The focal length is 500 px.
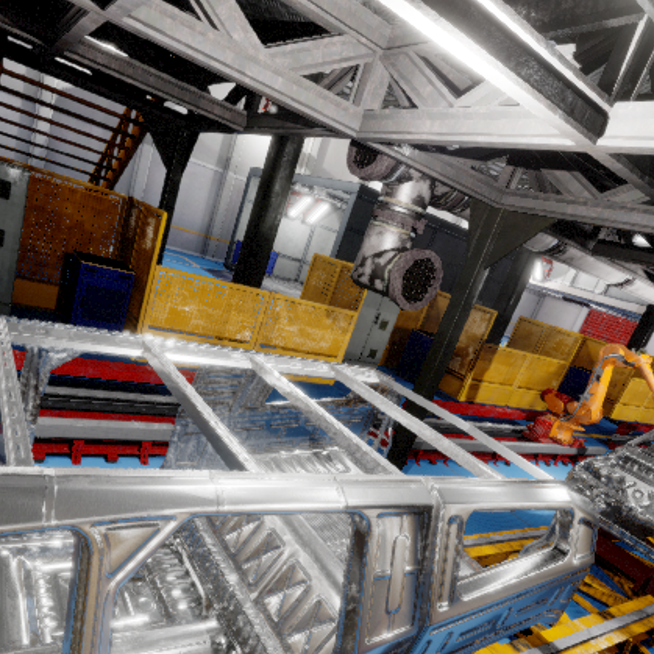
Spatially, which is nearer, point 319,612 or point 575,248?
point 319,612

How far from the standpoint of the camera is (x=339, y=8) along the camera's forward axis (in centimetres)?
397

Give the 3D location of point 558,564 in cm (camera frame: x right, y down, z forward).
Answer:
(106, 111, 230)

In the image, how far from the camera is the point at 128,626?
2.43 metres

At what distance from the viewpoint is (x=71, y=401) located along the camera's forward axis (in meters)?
4.87

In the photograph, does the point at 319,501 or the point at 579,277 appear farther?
the point at 579,277

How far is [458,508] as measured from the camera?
190 cm

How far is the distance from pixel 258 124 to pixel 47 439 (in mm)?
3918

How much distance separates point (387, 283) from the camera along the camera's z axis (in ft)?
16.4

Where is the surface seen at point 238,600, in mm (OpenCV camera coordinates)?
(-490, 1506, 2539)

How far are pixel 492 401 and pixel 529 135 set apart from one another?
11047mm

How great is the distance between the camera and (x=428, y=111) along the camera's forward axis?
374cm

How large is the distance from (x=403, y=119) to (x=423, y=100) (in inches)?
7.8

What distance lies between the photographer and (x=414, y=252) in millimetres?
4857

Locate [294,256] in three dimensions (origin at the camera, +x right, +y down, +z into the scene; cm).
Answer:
(-175, -330, 2531)

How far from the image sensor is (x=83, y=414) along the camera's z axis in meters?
4.86

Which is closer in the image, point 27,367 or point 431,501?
point 431,501

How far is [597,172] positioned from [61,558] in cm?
660

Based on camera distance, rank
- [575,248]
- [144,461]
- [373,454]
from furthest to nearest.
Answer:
[575,248], [144,461], [373,454]

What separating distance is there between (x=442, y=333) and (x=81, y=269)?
5193mm

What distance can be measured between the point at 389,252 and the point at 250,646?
3.74 m

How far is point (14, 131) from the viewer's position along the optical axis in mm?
18977

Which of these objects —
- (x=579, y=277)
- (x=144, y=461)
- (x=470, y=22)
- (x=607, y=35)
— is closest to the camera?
(x=470, y=22)
